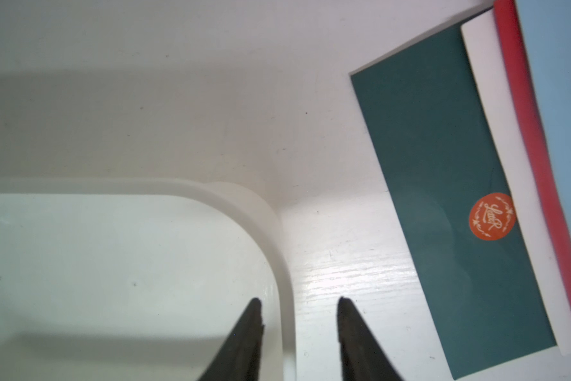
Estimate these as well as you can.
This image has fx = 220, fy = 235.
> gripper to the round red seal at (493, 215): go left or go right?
Right!
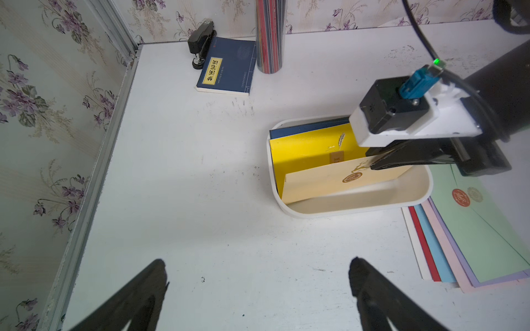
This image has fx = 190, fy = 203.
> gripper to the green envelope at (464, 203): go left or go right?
Right!
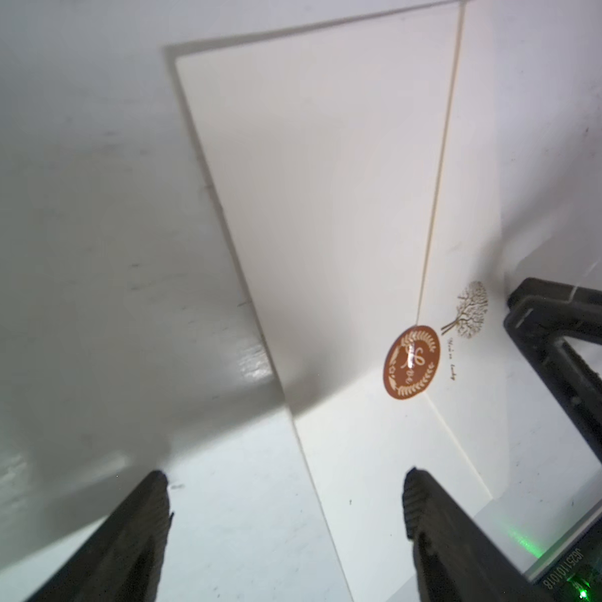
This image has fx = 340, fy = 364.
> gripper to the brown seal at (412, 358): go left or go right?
Right!
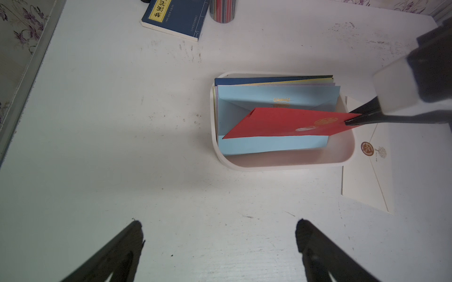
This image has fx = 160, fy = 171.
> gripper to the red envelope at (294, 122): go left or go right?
Right!
